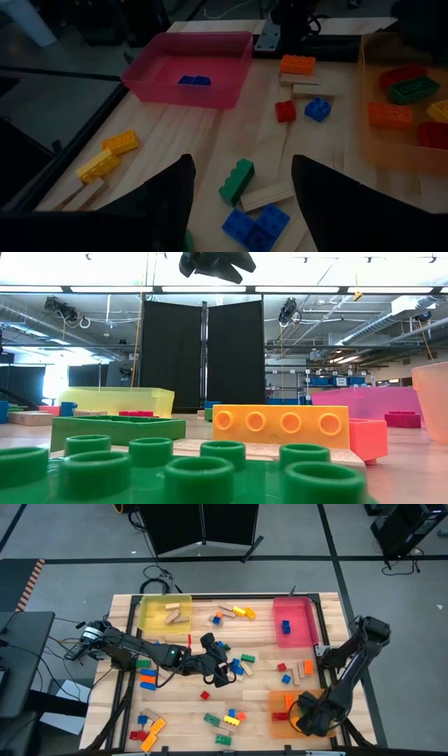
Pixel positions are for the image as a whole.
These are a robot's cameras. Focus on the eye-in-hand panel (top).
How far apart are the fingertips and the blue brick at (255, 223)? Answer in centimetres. approx 21cm
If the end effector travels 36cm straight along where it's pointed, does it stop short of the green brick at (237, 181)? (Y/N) N
